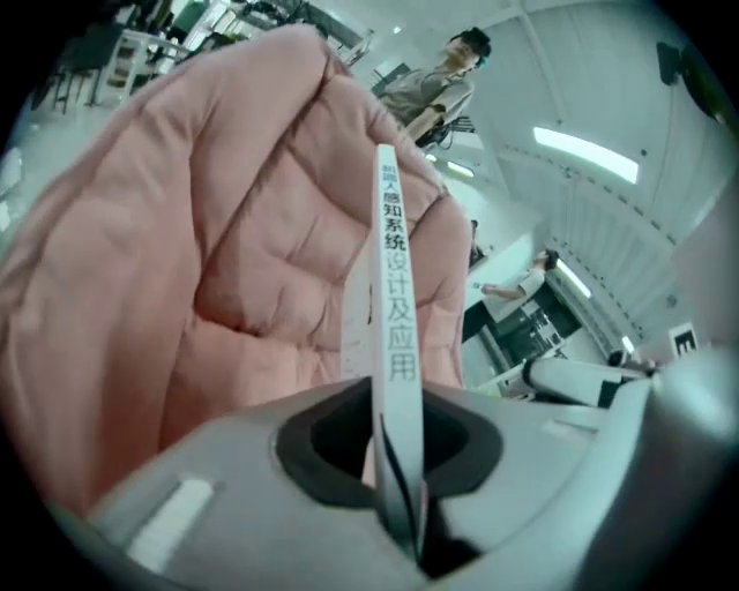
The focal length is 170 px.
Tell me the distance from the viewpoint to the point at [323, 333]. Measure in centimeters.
35.6 cm.

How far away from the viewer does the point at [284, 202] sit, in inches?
9.7 in.

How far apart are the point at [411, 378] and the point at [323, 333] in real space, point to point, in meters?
0.318 m.

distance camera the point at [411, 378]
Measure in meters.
0.068 m.

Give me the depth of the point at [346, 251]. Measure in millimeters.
350 mm.

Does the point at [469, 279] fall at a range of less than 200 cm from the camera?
No.

